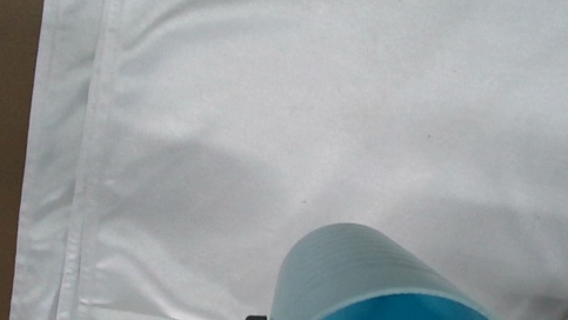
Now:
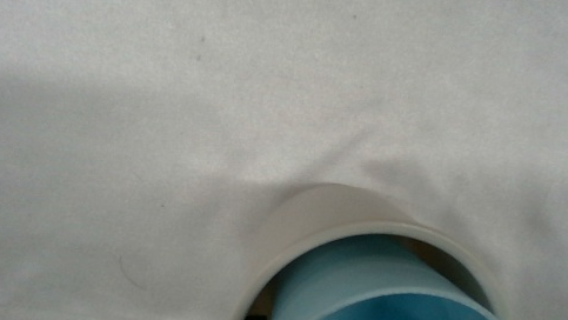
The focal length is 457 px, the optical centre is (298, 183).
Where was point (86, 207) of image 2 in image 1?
hidden
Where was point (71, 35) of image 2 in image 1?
[461, 214]
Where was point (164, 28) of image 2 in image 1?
[516, 211]
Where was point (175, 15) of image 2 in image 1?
[525, 204]
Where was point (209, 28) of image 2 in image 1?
[543, 212]
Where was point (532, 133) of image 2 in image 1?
out of view
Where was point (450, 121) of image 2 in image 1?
out of view
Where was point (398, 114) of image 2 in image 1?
out of view
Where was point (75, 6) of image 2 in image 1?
[467, 198]
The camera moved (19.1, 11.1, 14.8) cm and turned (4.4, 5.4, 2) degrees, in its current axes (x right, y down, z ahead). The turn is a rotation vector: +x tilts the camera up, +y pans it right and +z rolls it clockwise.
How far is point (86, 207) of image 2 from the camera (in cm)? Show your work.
Same point in image 1: hidden, so can't triangulate
Depth by eye ≈ 21.3 cm
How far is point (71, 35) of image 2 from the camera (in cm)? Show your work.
Same point in image 1: (461, 214)
Lens distortion: small
With the camera's turn undone = (461, 214) rotated by (-4.4, -5.4, -2) degrees = (416, 243)
Shift in x = 416 - 71 = 345 px
Pixels from centre = 416 - 298 = 118 px
Depth = (focal length × move right - pixels from centre × move ahead) / shift = (457 × 19.1 - 118 × 14.8) / 345 = (8728.7 - 1746.4) / 345 = 6982.3 / 345 = 20.2 cm
